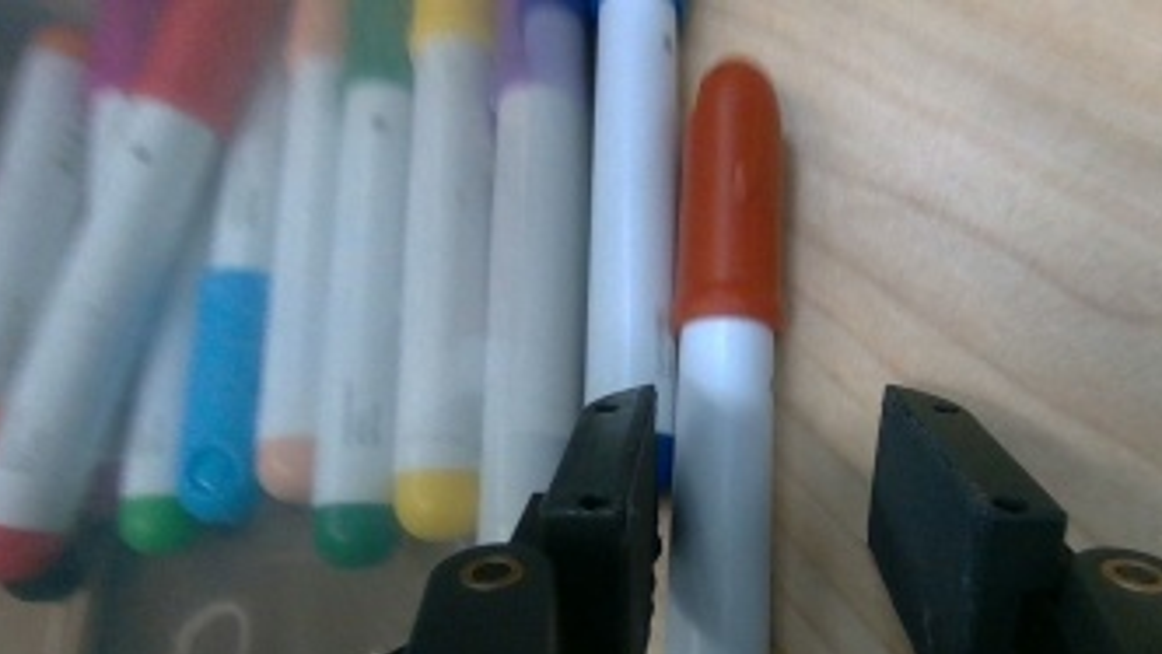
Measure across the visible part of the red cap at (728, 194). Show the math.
Real span: about 1.6 cm
Edge pixels: (685, 193), (783, 197)
Apparent span = sqrt((783 - 685)^2 + (197 - 193)^2) = 98 px
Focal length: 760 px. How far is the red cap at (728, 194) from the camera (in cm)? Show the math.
Depth = focal length * real span / apparent span = 760 * 1.6 / 98 = 12.4 cm
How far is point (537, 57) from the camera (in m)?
0.134
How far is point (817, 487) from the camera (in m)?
0.118
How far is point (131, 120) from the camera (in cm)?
14.4
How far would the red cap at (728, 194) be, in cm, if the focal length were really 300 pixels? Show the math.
Depth = focal length * real span / apparent span = 300 * 1.6 / 98 = 4.9 cm
